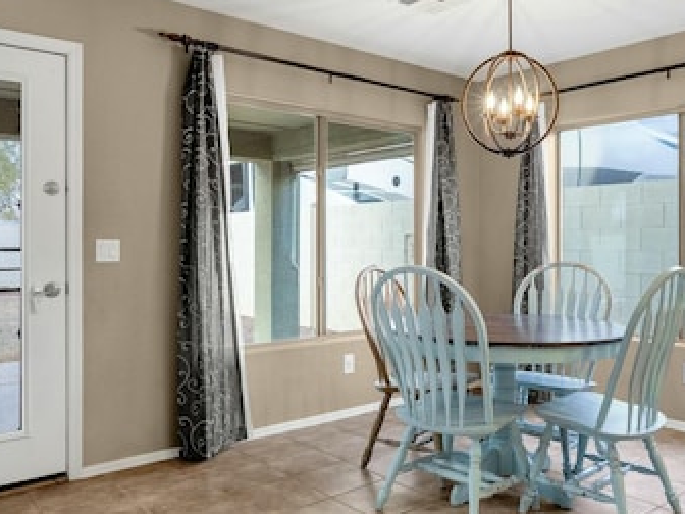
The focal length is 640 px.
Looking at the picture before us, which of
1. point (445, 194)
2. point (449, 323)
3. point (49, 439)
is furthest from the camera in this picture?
point (445, 194)

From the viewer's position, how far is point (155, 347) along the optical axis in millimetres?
3511

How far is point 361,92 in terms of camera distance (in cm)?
441

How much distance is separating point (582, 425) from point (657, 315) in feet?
1.71

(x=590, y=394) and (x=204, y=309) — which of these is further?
(x=204, y=309)

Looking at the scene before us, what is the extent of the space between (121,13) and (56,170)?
887mm

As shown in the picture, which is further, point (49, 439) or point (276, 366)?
point (276, 366)

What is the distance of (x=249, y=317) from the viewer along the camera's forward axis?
402cm

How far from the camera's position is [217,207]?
359 centimetres

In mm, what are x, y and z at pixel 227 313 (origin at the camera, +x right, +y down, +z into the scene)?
(-633, 309, 3625)

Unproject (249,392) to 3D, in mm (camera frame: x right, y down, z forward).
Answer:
(-547, 809, 3905)

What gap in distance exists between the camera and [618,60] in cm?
417

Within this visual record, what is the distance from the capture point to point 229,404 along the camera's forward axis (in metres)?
3.64

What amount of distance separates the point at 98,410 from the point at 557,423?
87.9 inches

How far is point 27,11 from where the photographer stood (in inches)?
122

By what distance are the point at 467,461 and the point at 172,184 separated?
2.10 meters

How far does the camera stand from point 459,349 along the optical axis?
246cm

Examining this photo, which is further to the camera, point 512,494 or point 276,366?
point 276,366

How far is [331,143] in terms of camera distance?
14.3 feet

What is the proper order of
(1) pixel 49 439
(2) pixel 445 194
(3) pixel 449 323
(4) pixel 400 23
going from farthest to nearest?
(2) pixel 445 194, (4) pixel 400 23, (1) pixel 49 439, (3) pixel 449 323

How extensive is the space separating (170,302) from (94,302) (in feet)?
1.29

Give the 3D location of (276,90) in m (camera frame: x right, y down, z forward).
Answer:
(-0.40, -1.03, 3.97)

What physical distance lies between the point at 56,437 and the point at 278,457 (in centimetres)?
110
